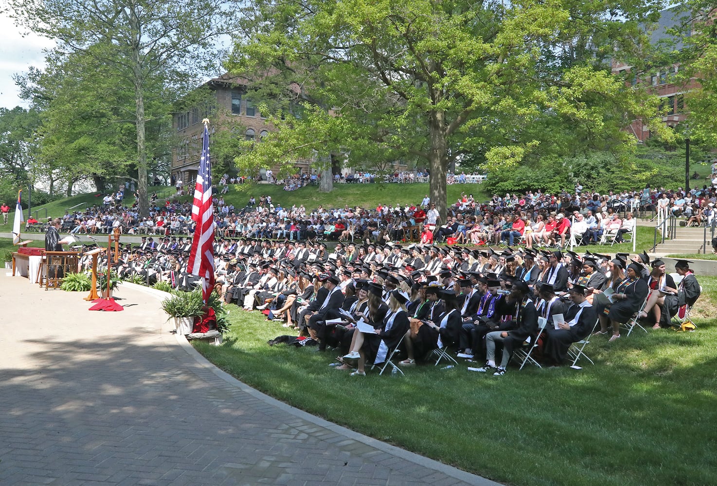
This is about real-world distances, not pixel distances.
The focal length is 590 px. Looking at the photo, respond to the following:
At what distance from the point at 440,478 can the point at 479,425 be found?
173cm

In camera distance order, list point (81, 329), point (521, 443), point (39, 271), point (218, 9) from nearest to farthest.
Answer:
point (521, 443), point (81, 329), point (39, 271), point (218, 9)

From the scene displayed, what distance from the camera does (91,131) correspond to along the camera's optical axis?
42938 mm

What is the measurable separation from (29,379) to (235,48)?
18.6 metres

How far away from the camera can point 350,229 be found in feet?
92.5

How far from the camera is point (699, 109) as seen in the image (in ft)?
66.0

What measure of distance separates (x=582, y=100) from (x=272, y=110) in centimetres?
2568

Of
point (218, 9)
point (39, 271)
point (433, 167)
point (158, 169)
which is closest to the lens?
point (39, 271)

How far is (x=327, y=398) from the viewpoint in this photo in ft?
24.0

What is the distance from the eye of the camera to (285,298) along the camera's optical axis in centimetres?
1490

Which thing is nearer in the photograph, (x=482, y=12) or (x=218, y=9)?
(x=482, y=12)

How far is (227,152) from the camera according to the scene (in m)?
38.9

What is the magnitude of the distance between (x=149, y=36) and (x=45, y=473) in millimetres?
36277

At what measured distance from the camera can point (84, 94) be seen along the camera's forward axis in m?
37.2

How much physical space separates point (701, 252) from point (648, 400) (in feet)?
39.8

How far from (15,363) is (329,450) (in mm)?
5778

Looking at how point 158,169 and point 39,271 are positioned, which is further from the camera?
point 158,169

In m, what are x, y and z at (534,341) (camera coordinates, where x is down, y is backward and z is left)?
(1.52, -9.06, -2.73)

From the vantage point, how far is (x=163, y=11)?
1385 inches

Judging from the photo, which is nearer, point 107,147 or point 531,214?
point 531,214

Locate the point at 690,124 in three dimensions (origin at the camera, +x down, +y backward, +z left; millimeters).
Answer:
(-4506, -22281, -12629)

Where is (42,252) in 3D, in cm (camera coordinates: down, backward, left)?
(33, -2011, 1086)

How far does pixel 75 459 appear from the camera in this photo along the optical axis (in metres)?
5.18
